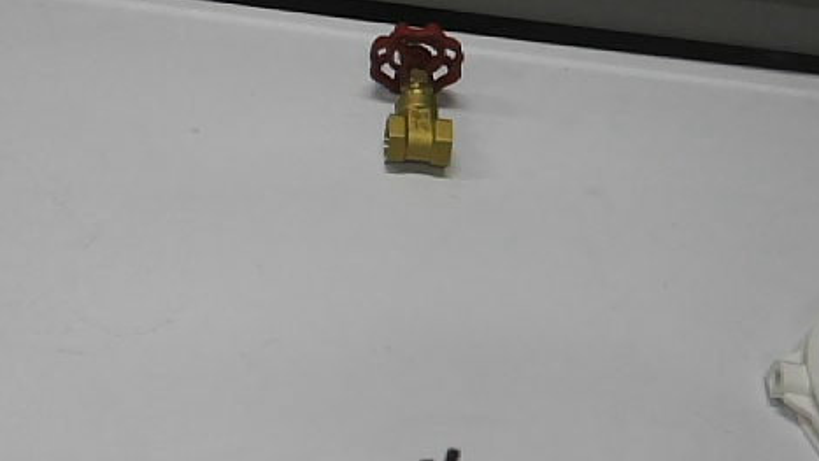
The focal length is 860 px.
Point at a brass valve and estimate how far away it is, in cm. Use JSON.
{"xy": [416, 60], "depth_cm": 47.2}
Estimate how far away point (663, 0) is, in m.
0.548
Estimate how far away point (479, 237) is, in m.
0.439
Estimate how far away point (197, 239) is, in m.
0.407
